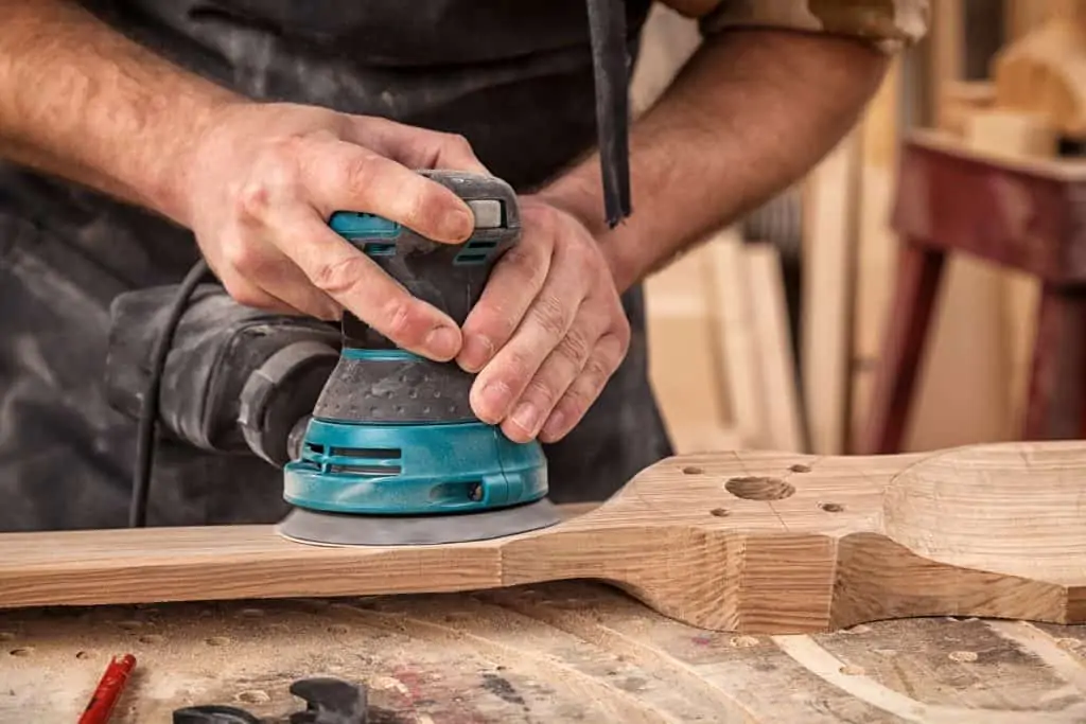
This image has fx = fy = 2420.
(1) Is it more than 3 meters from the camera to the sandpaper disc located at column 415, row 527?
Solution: No
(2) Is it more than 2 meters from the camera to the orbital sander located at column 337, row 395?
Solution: No
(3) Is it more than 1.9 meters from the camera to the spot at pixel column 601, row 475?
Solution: No
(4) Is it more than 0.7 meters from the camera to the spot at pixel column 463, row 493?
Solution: Yes
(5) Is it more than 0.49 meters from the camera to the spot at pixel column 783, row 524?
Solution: Yes
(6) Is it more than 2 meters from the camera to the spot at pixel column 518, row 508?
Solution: No
